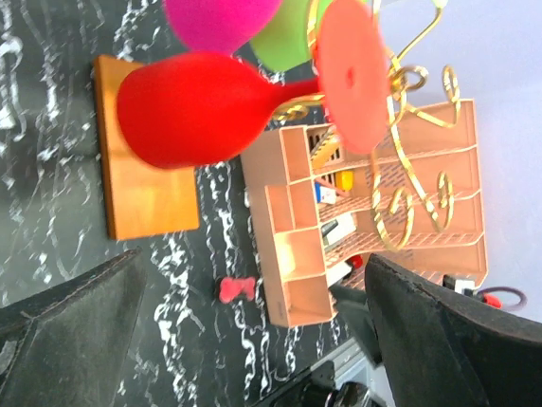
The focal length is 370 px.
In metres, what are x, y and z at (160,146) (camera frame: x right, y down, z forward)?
(-0.074, -0.038, 0.248)

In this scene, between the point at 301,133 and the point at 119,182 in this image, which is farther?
the point at 301,133

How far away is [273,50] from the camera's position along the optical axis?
37.4 cm

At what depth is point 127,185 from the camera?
1.409 feet

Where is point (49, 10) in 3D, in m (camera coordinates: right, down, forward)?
(-0.239, -0.208, 0.393)

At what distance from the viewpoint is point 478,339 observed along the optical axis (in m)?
0.072

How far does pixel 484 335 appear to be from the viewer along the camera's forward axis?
0.070m

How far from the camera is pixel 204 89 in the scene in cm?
22.5

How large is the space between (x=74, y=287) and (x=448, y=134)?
0.710m

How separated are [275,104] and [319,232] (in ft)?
1.341

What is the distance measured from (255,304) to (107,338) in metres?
0.524

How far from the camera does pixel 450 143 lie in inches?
26.83

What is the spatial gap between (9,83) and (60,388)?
0.386 meters

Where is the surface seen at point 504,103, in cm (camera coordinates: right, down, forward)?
(43.4, -18.5, 70.3)

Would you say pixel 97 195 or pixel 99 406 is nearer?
pixel 99 406

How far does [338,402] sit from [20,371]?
2.129 ft

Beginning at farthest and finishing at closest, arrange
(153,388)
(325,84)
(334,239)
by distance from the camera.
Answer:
1. (334,239)
2. (153,388)
3. (325,84)

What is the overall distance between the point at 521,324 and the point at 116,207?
1.347ft

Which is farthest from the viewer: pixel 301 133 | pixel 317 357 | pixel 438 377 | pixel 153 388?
pixel 317 357

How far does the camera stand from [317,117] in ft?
2.542

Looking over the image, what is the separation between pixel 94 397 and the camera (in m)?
0.100

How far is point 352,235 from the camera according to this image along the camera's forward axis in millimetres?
812
